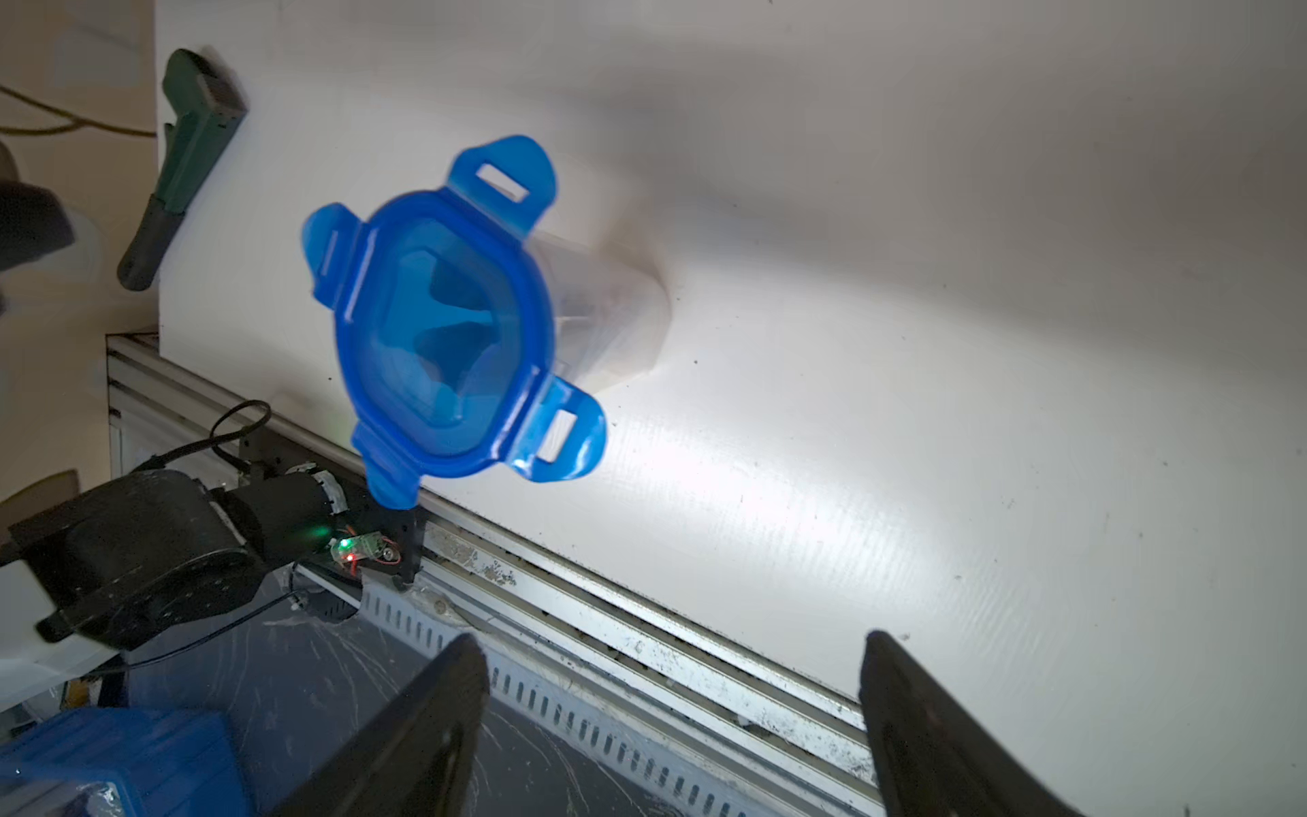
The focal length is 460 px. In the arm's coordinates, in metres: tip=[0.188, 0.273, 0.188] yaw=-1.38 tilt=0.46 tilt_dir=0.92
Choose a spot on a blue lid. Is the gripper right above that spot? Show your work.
Blue lid: at (429, 279)
Spot straight below the gripper: (764, 452)
Error right in the image ≈ -0.096 m
Error up in the image ≈ 0.080 m
Image right, in the arm's axes = (cos(yaw), sin(yaw)) = (cos(-1.38), sin(-1.38)) = (0.190, -0.982)
Image up, in the arm's axes = (-sin(yaw), cos(yaw)) = (0.982, 0.190)
Move = error right × image right + error up × image up = -0.096 × (0.190, -0.982) + 0.080 × (0.982, 0.190) = (0.060, 0.109) m
Target = tip + move = (0.188, 0.273) + (0.060, 0.109) = (0.248, 0.382) m
Distance to move = √(0.060² + 0.109²) = 0.124 m
Lined up (within 0.02 m)? 0.124 ≥ 0.02, so no
